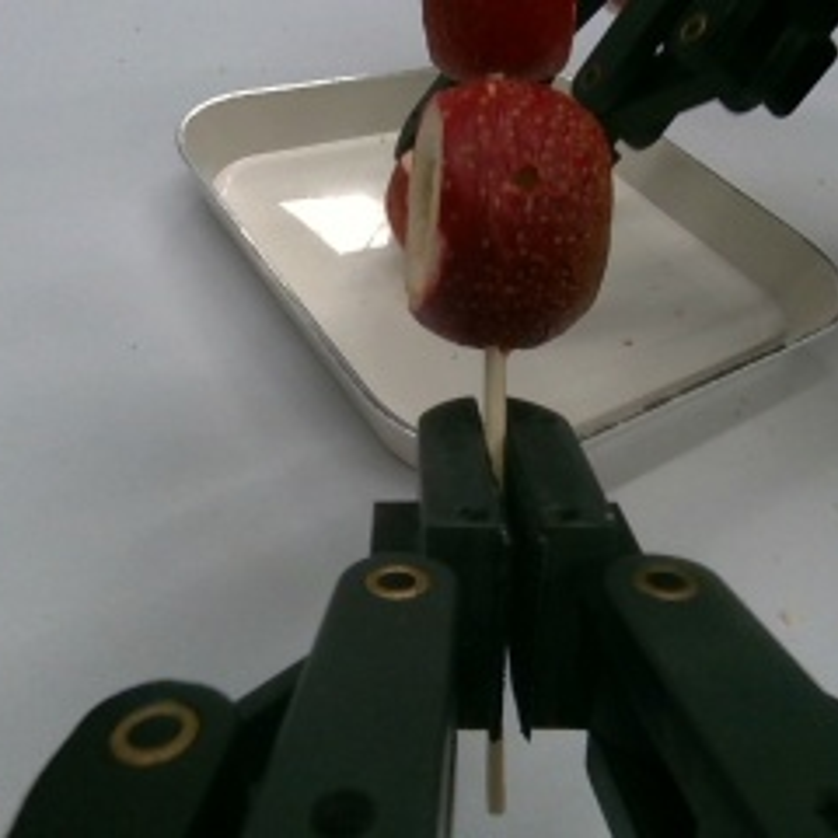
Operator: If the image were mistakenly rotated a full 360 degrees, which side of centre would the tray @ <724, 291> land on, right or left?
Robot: right
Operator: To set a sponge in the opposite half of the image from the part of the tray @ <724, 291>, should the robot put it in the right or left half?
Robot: left
